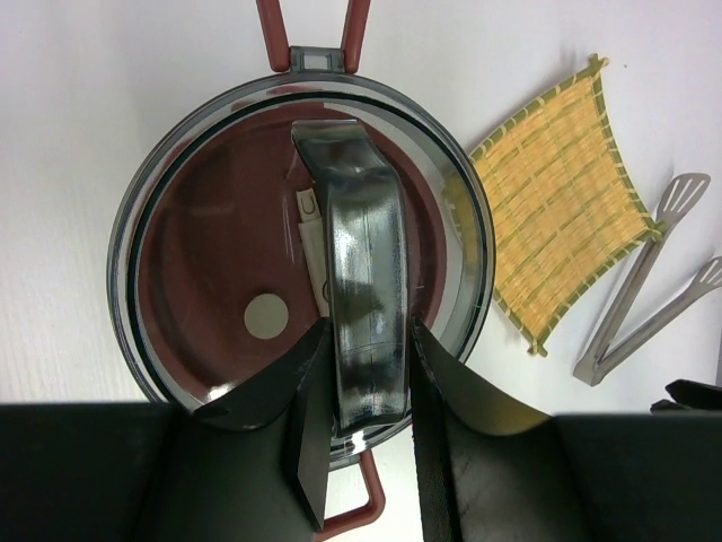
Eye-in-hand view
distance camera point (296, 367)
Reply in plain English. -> 9.9 cm from the camera.
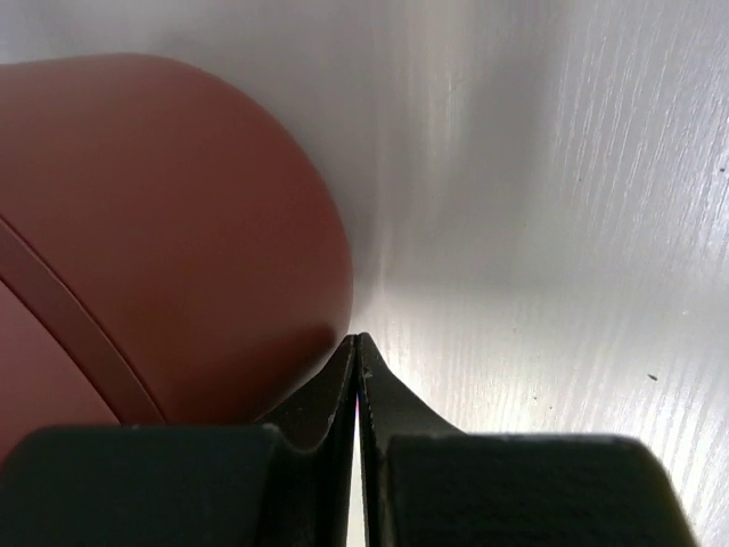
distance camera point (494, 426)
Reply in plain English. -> 17.7 cm from the camera.
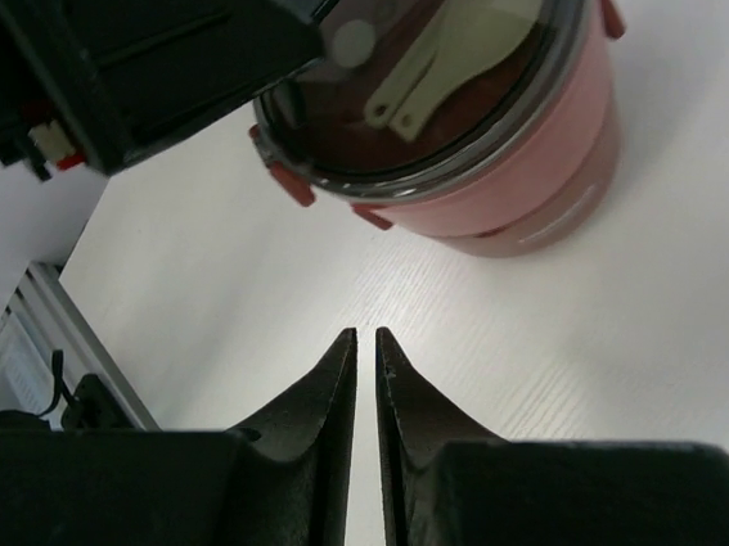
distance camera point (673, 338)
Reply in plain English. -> 28.0 cm from the camera.
